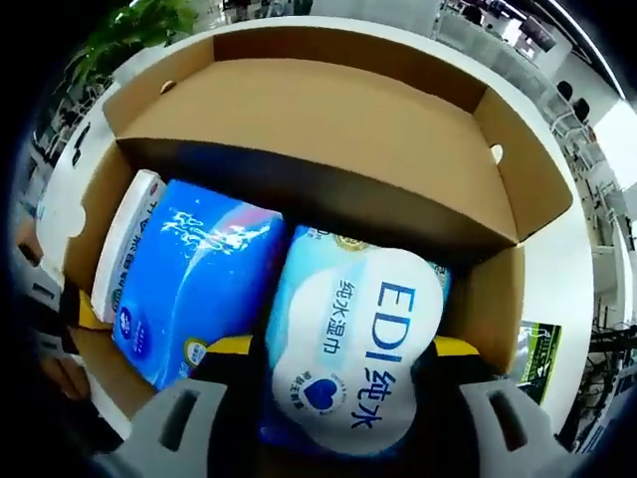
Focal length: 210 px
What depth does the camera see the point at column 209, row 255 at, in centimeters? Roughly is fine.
It's about 9cm away.

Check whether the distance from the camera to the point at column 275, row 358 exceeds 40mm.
Yes

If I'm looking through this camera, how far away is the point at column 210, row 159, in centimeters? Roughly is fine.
The point at column 210, row 159 sits about 9cm away.

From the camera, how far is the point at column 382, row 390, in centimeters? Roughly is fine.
Maybe 8cm.

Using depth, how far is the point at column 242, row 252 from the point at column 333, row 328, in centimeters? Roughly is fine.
About 6cm.

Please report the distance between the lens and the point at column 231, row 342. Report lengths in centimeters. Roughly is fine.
About 8cm.

